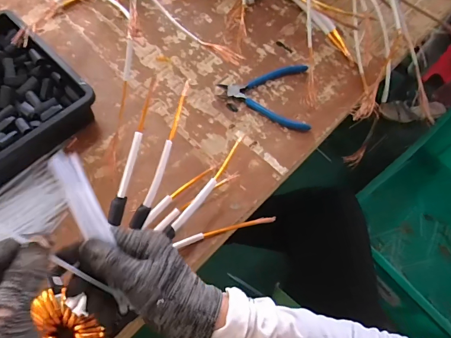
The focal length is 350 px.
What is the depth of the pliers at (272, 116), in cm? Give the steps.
Edges: (217, 84), (311, 128)
Real size parallel to the image plane ≈ 16.5 cm
Size in pixels = √((311 − 217)² + (128 − 84)²) = 104 px
Distance = focal length × real size / size in pixels = 350 × 16.5 / 104 = 55.5 cm
